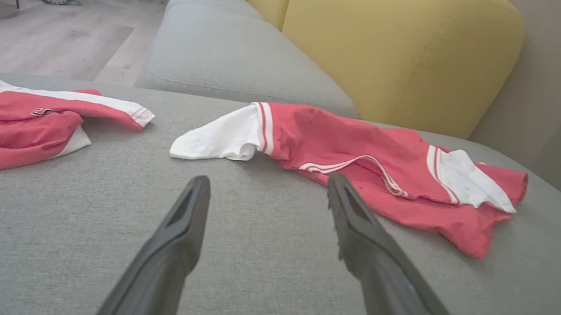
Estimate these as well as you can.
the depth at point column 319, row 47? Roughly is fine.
Point column 319, row 47 is at a depth of 1.16 m.
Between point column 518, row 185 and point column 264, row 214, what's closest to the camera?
Of point column 518, row 185 and point column 264, row 214, nearest the camera position is point column 264, row 214.
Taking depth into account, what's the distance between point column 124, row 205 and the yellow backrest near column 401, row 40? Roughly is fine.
Between point column 124, row 205 and the yellow backrest near column 401, row 40, the distance is 0.74 m.
